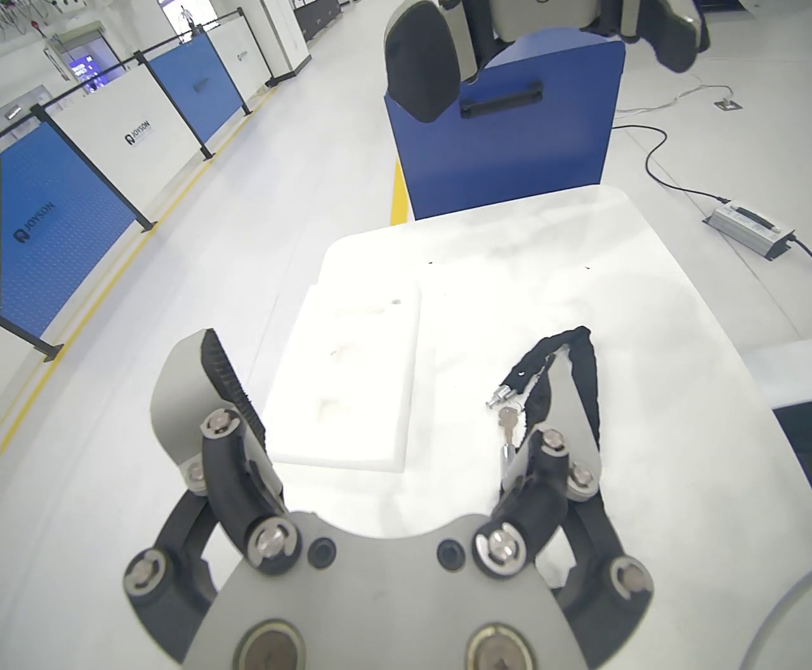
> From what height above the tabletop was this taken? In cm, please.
About 37.3 centimetres
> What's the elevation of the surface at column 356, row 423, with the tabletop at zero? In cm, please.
About 3.4 centimetres
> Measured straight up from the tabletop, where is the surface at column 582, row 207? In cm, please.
About 0.0 centimetres
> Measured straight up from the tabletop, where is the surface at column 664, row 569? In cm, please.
About 0.0 centimetres
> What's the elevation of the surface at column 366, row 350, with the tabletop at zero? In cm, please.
About 3.2 centimetres
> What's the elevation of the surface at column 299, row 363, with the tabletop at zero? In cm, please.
About 3.4 centimetres
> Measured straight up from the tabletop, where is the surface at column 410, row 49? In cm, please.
About 34.1 centimetres
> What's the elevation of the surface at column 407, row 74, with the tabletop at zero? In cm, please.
About 33.0 centimetres
